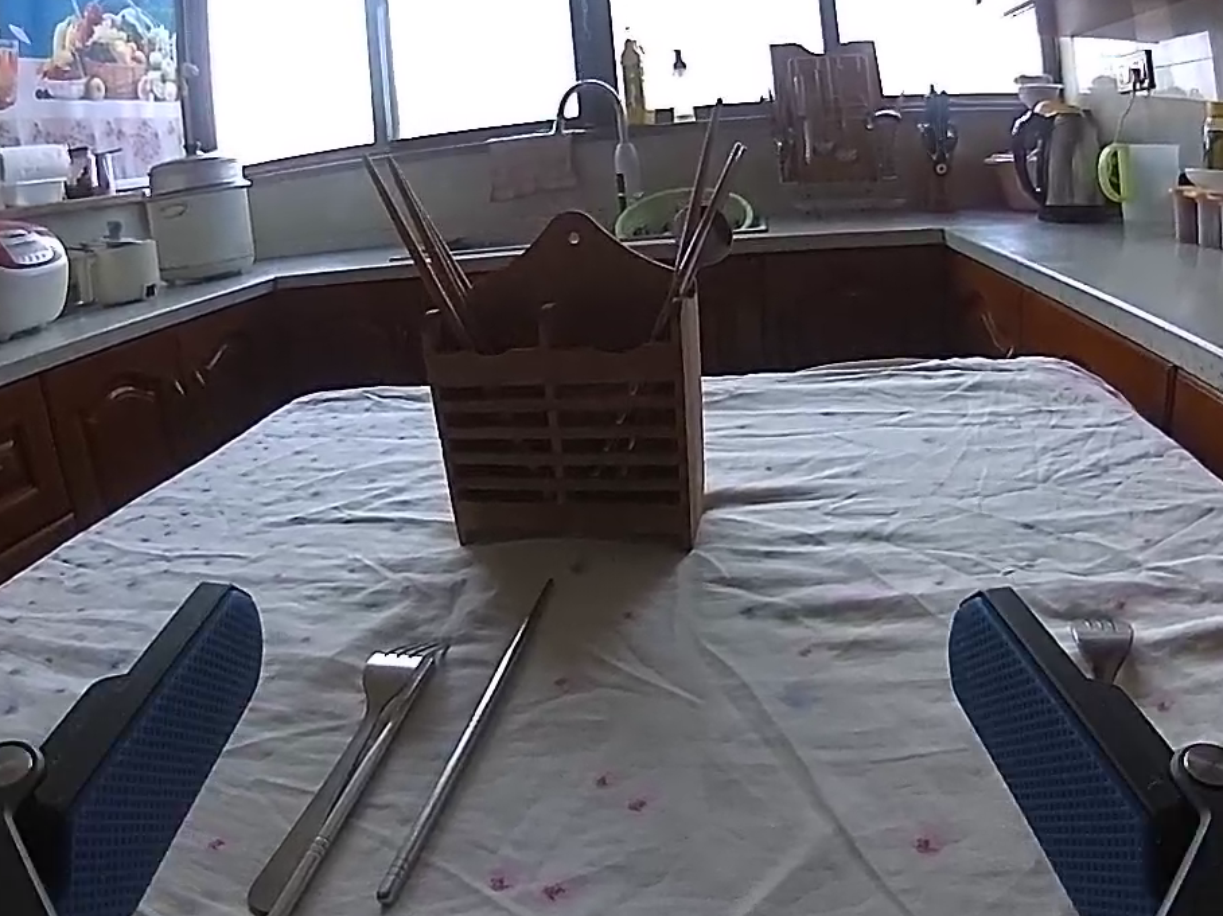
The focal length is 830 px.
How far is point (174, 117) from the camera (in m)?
2.36
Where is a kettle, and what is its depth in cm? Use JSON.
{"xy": [1056, 139], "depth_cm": 144.8}
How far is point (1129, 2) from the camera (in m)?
1.35
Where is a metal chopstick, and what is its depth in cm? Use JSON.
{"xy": [466, 740], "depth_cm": 29.3}
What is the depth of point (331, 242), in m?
2.34
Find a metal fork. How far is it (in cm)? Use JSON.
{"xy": [392, 673], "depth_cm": 32.7}
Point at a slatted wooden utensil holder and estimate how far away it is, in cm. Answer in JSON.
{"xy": [564, 436], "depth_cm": 45.3}
